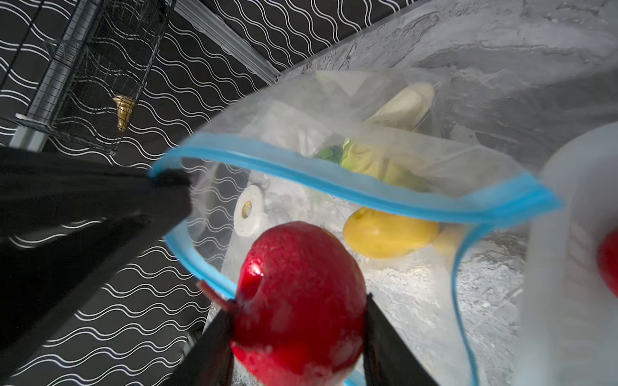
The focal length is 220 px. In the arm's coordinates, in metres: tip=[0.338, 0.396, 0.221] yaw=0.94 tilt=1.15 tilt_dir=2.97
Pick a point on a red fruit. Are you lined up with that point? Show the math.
Red fruit: pixel (301, 293)
Where the gripper would land, going straight down: (295, 310)
Gap right in the image: about 0.020 m
Gap up in the image: about 0.005 m
Image right, in the arm's axes = (cos(yaw), sin(yaw)) = (cos(0.94), sin(0.94)) = (0.590, 0.808)
Image up, in the arm's axes = (-sin(yaw), cos(yaw)) = (-0.808, 0.590)
Move = gap right * image right + gap up * image up = 0.020 * (0.590, 0.808) + 0.005 * (-0.808, 0.590) = (0.008, 0.019) m
Target = tip + move = (0.338, 0.396) + (0.008, 0.019) = (0.346, 0.415) m
Distance to move = sqrt(0.008^2 + 0.019^2) = 0.021 m
Lined up (within 0.02 m)? 0.021 >= 0.02, so no
